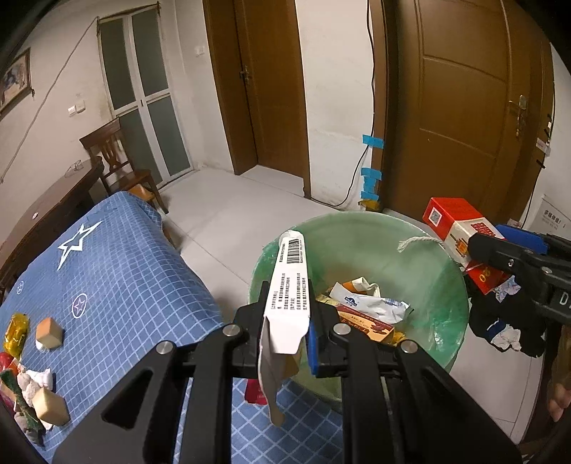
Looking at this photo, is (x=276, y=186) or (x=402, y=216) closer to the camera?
(x=402, y=216)

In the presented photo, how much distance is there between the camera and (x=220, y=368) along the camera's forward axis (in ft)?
0.176

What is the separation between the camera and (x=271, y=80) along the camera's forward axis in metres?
1.445

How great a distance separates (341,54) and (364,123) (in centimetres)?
40.6

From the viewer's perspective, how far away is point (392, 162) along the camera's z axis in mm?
1215

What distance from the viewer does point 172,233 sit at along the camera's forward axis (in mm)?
1524

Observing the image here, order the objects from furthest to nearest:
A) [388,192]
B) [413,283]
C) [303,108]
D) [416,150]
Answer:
[388,192], [303,108], [416,150], [413,283]

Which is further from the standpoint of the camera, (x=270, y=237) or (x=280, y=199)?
(x=280, y=199)

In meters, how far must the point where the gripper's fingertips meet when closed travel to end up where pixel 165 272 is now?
0.171

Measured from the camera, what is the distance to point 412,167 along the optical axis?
113.9 centimetres

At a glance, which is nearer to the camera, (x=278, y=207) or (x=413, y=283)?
(x=413, y=283)

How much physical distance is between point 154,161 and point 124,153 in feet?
1.399

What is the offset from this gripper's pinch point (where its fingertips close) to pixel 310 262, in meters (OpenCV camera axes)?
(0.033, 0.003, 0.179)

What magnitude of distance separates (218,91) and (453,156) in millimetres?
1839

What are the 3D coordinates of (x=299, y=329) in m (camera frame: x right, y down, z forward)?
(0.005, 0.037, 0.081)

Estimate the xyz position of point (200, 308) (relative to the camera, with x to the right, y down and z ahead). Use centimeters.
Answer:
(-8.2, 6.8, 18.7)

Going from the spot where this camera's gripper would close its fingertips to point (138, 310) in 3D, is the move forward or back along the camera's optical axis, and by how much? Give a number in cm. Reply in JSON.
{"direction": "forward", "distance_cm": 5.2}

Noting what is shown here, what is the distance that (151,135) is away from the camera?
1.782m

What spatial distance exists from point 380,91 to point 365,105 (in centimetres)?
11.9

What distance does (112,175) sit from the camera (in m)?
1.515

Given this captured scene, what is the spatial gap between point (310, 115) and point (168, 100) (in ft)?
5.342

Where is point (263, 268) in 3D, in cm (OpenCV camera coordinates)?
(-2.7, 3.7, 24.2)

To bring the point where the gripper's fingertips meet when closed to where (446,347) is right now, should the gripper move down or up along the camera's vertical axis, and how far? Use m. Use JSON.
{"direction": "down", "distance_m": 0.074}

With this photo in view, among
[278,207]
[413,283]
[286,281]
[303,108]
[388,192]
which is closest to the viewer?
[286,281]

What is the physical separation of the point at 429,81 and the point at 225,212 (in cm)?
164.4

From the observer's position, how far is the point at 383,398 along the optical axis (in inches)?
1.65

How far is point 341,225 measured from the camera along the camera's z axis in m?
0.299
